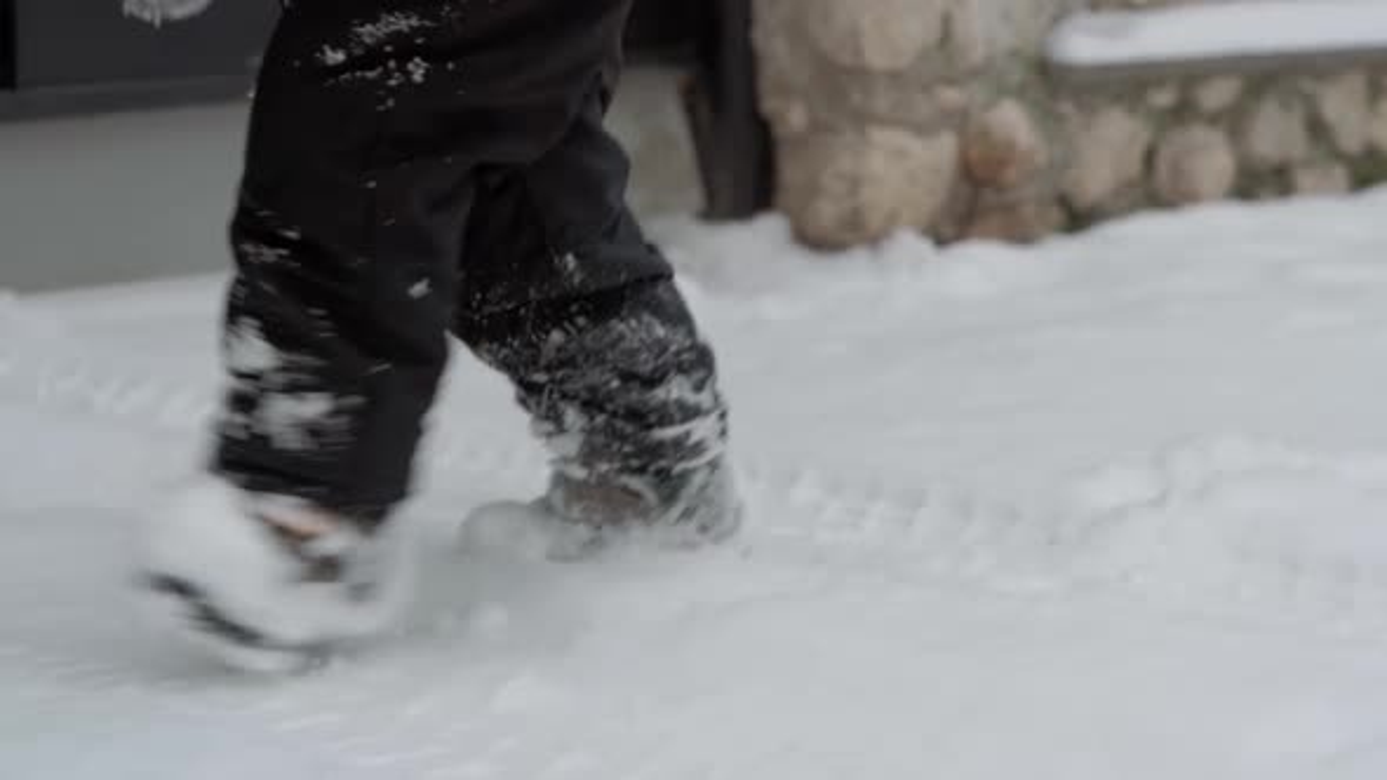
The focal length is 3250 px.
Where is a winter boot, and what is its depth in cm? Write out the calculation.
Pixel: (269, 576)
Edges: (139, 565), (407, 590)
Span in the image = sqrt((407 - 139)^2 + (590 - 565)^2) = 269 px
Real span ≈ 19.0 cm
Depth = focal length * real span / span in the image = 3250 * 19.0 / 269 = 229.6 cm
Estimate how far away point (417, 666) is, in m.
2.385
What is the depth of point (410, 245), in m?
2.289
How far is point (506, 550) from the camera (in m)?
2.621
